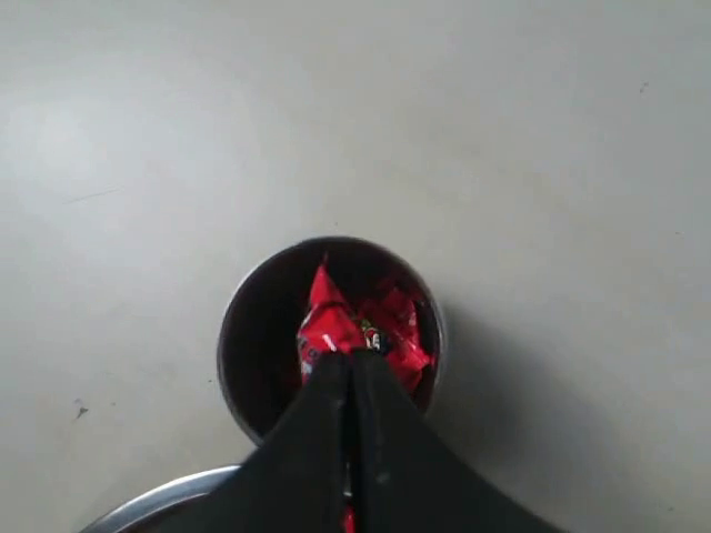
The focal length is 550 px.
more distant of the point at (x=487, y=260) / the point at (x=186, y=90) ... point at (x=186, y=90)
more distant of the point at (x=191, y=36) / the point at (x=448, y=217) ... point at (x=191, y=36)
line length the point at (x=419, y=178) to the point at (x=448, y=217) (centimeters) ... 2.2
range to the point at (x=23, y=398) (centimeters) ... 24.6
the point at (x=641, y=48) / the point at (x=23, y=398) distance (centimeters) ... 31.7
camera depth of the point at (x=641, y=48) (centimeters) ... 24.7
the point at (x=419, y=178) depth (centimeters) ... 24.6
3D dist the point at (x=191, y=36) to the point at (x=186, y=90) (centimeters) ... 3.0
